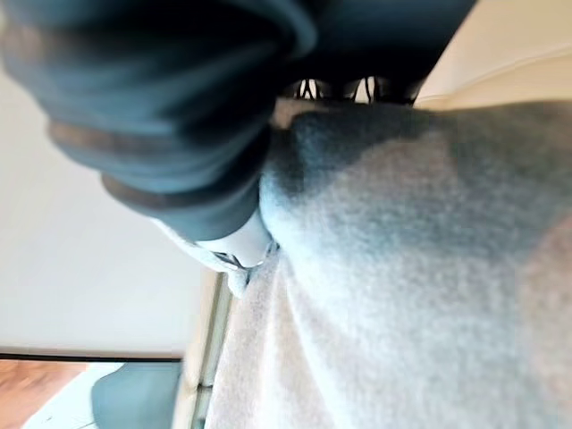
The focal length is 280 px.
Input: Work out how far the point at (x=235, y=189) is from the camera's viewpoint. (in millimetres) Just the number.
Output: 74
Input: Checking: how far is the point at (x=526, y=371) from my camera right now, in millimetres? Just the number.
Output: 66
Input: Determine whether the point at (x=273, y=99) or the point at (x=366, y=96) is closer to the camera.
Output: point at (x=273, y=99)
